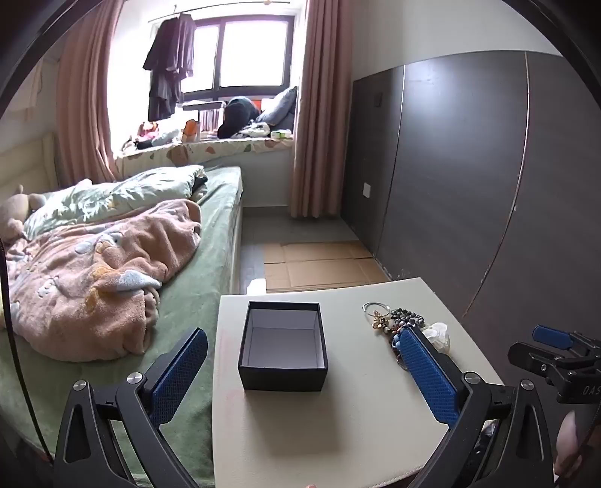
Between the surface at (432, 380) and the bed at (113, 263), the greater distance from the camera belongs to the bed at (113, 263).
Between the small white table at (338, 432) and the dark wardrobe at (470, 169), the greater distance from the camera belongs to the dark wardrobe.
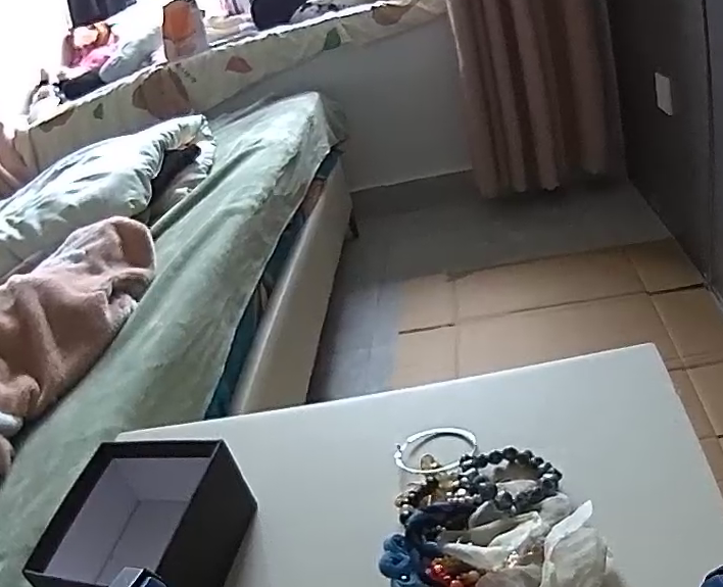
Between the surface at (542, 230) and the crumpled white wrapper at (559, 559), the greater distance from the camera belongs to the surface at (542, 230).
Between the surface at (571, 49) and the open black box at (144, 527), the greater distance from the camera belongs to the surface at (571, 49).
